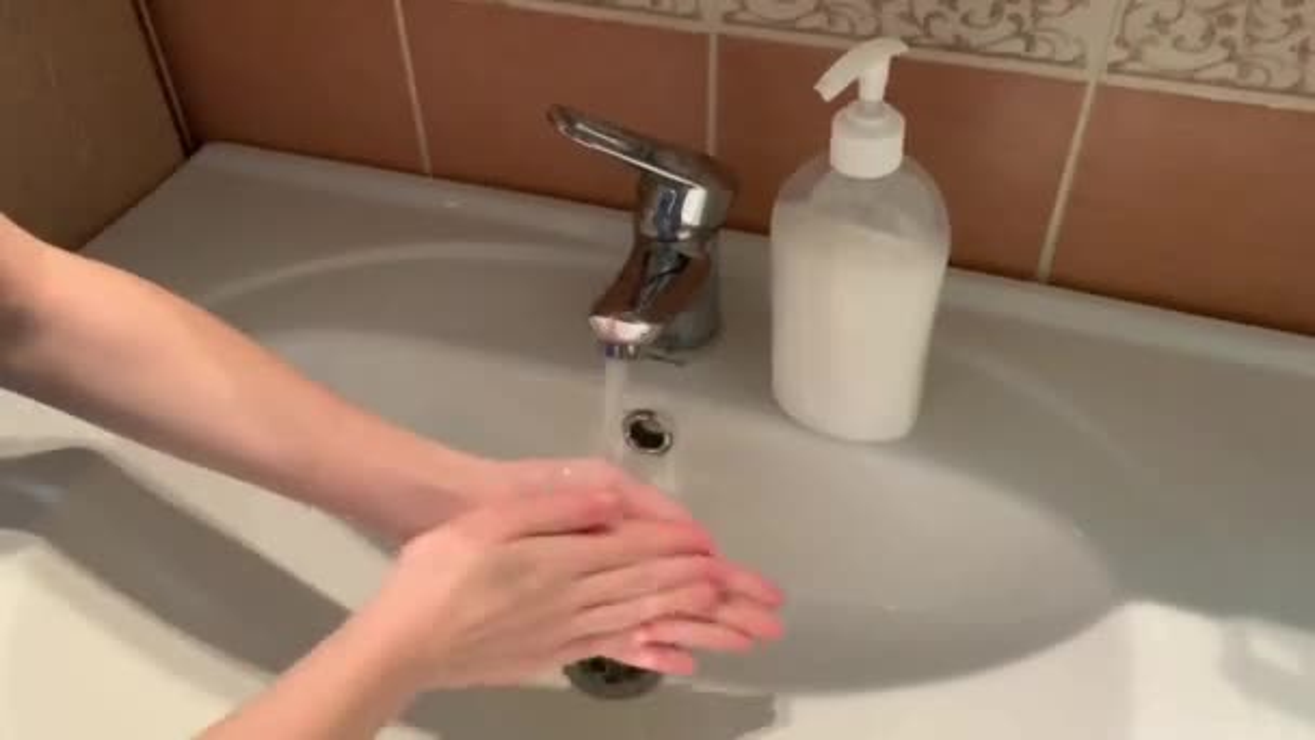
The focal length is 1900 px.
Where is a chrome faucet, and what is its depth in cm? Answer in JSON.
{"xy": [660, 241], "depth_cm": 100.6}
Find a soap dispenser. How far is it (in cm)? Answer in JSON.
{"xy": [857, 265], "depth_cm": 95.4}
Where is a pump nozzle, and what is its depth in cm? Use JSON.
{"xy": [868, 113], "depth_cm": 91.6}
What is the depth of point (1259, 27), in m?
0.927
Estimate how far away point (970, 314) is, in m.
1.076
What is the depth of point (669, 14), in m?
1.024
